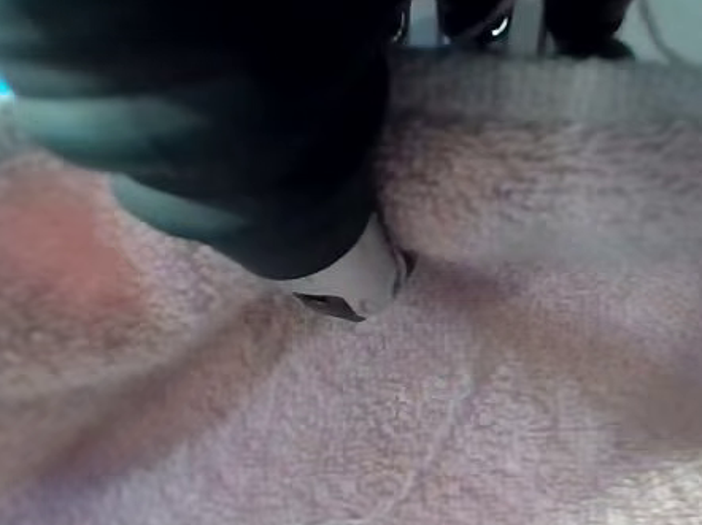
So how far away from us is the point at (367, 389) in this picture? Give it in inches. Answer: approx. 4.2in
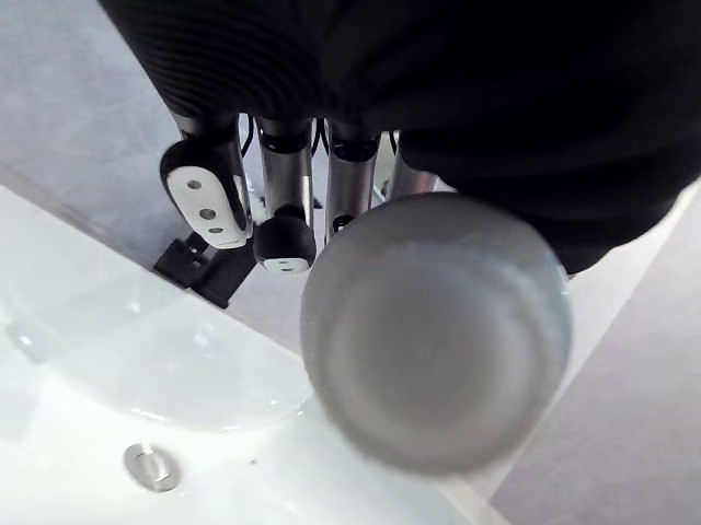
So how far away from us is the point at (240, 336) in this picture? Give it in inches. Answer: approx. 14.5in
